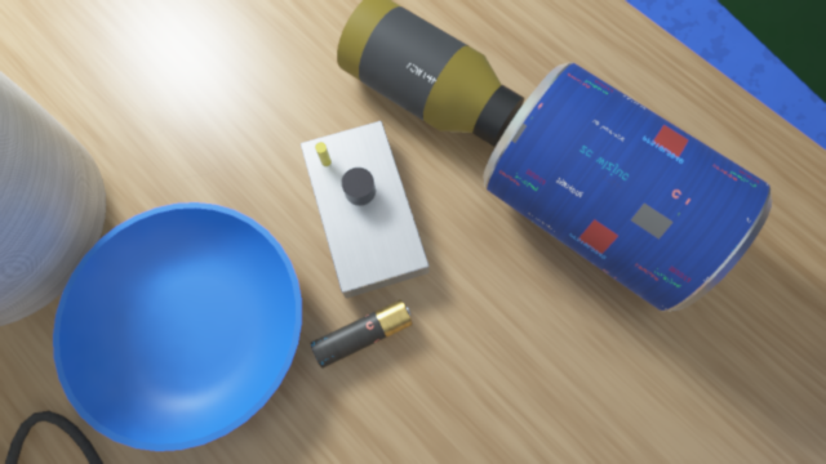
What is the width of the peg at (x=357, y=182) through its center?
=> roughly 0.7 inches
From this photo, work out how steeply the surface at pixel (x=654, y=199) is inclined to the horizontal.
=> roughly 22 degrees
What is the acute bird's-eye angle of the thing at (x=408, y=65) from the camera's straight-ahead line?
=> roughly 53 degrees
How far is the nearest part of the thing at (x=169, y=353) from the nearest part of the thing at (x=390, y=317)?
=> roughly 0.4 inches
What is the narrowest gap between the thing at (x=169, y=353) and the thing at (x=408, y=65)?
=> roughly 3.8 inches
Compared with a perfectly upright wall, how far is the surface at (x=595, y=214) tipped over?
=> roughly 38 degrees
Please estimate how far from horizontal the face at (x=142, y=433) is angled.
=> roughly 54 degrees
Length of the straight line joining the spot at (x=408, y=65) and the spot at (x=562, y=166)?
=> roughly 3.8 inches
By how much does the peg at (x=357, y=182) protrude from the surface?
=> roughly 0.5 inches
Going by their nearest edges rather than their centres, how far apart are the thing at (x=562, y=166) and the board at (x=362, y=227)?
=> roughly 1.6 inches
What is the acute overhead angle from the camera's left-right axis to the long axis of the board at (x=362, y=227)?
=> roughly 73 degrees
